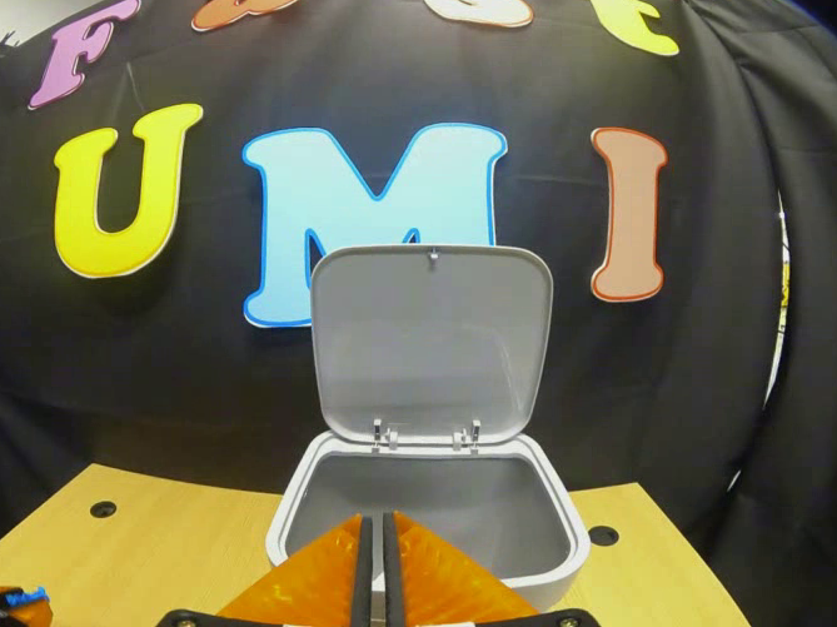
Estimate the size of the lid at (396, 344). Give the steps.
Real size ≈ 19.1 cm
Opposite edges: (314, 344), (546, 344)
Apparent size = 546 - 314 = 232 px
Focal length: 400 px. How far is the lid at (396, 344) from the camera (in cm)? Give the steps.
Depth = focal length * real size / apparent size = 400 * 19.1 / 232 = 32.9 cm
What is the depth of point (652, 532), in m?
0.474
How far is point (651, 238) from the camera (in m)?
0.464
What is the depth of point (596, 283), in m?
0.488
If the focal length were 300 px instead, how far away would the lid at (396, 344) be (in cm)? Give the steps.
Depth = focal length * real size / apparent size = 300 * 19.1 / 232 = 24.7 cm
